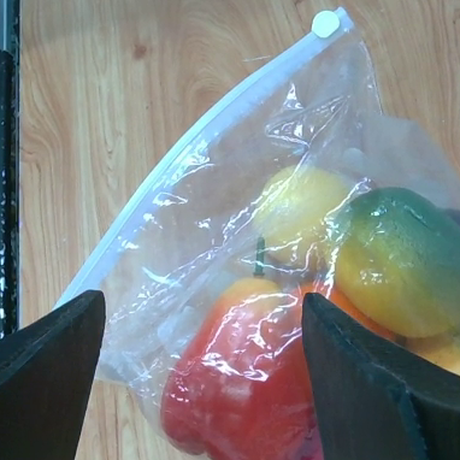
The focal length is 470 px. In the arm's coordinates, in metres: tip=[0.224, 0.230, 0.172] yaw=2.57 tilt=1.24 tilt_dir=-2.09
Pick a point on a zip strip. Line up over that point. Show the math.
Zip strip: at (277, 70)
Where the gripper would land: (252, 364)
Offset right in the picture ≈ 0.027 m
Offset up in the picture ≈ 0.153 m
Picture right, in the arm's axes = (cos(yaw), sin(yaw)) = (cos(2.57), sin(2.57)) = (-0.841, 0.541)
Picture up, in the arm's axes = (-sin(yaw), cos(yaw)) = (-0.541, -0.841)
Move = offset right × picture right + offset up × picture up = 0.027 × (-0.841, 0.541) + 0.153 × (-0.541, -0.841) = (-0.105, -0.114) m
Target = tip + move = (0.224, 0.230) + (-0.105, -0.114) = (0.119, 0.116) m
Distance to move = √((-0.105)² + (-0.114)²) = 0.155 m
Lined up to begin with (within 0.02 m)? 0.155 ≥ 0.02, so no
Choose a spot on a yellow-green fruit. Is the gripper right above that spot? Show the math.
Yellow-green fruit: at (411, 266)
Where the gripper would land: (252, 364)
Offset right in the picture ≈ 0.078 m
Offset up in the picture ≈ 0.025 m
Picture right, in the arm's axes = (cos(yaw), sin(yaw)) = (cos(2.57), sin(2.57)) = (-0.841, 0.541)
Picture up, in the arm's axes = (-sin(yaw), cos(yaw)) = (-0.541, -0.841)
Move = offset right × picture right + offset up × picture up = 0.078 × (-0.841, 0.541) + 0.025 × (-0.541, -0.841) = (-0.079, 0.021) m
Target = tip + move = (0.224, 0.230) + (-0.079, 0.021) = (0.145, 0.251) m
Distance to move = √((-0.079)² + 0.021²) = 0.082 m
Lined up (within 0.02 m)? 0.082 ≥ 0.02, so no
